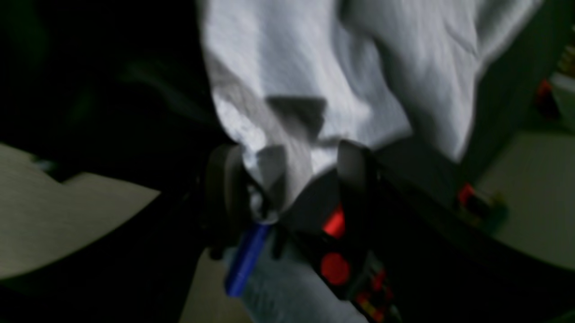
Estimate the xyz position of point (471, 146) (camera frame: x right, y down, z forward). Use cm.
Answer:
(25.9, -2.1, 34.7)

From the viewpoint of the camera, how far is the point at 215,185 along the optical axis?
85 mm

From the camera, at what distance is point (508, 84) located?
1.002 ft

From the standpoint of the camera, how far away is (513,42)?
0.816 ft

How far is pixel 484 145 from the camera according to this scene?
14.78 inches

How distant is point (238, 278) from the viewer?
0.214 m

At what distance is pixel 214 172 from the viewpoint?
0.085 m

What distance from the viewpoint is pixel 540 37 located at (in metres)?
0.290

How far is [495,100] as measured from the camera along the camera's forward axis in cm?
30.8

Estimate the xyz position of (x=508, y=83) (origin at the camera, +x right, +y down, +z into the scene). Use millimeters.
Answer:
(273, -98, 301)

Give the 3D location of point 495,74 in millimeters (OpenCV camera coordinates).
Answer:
(225, -95, 264)

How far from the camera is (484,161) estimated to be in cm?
41.7
